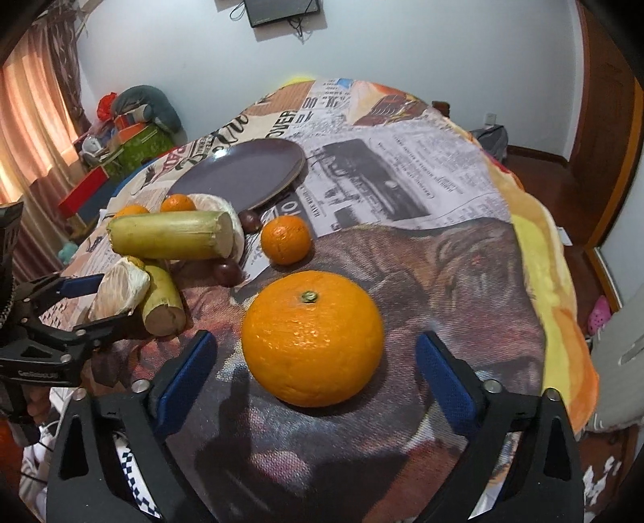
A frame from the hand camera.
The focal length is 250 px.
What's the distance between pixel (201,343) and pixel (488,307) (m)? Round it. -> 0.18 meters
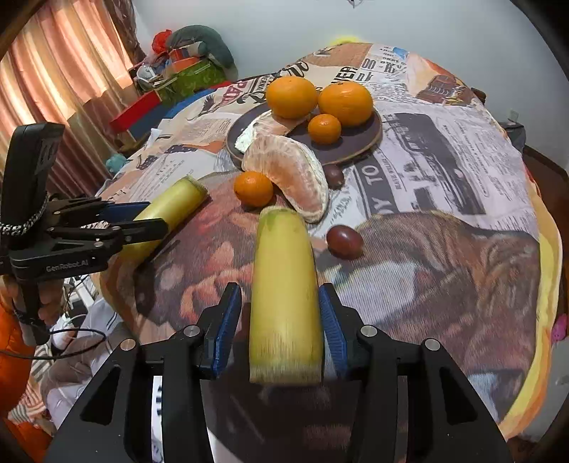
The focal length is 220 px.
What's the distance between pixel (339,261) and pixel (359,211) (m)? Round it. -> 0.05 meters
